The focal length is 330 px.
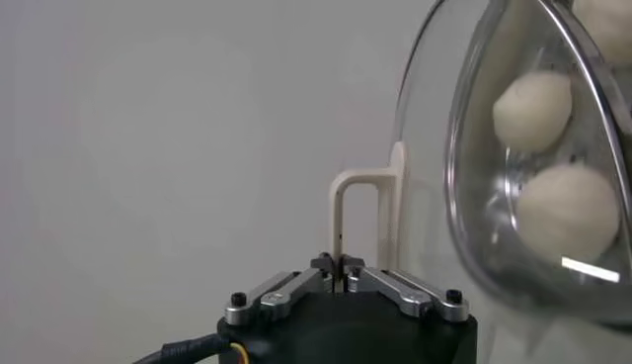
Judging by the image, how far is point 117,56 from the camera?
498 mm

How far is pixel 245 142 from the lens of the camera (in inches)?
20.90

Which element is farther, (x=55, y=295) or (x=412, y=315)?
(x=55, y=295)

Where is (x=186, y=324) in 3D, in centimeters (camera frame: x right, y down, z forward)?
(-24.1, 25.2, 58.3)

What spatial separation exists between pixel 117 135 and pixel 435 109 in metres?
0.523

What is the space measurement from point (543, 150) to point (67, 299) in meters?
0.726

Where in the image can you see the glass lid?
(434, 189)

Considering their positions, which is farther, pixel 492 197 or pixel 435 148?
pixel 435 148

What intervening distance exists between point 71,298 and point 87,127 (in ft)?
0.963

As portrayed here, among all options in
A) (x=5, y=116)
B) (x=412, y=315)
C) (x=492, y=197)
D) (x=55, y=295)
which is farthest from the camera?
(x=55, y=295)

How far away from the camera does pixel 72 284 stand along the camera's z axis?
1.792ft

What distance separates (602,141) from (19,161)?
0.744 meters

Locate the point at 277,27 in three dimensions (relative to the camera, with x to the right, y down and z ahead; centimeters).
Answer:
(-6.5, -24.8, 50.8)

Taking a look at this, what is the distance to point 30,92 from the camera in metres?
0.494

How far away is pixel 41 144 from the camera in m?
0.507

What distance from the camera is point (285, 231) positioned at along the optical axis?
566mm

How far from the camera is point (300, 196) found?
1.825 feet

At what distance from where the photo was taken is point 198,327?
584 millimetres
